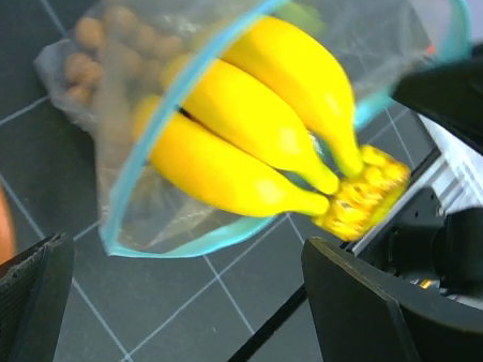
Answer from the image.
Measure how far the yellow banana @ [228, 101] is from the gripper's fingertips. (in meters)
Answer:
About 0.087 meters.
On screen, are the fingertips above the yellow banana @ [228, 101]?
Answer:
No.
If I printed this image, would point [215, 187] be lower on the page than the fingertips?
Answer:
No.
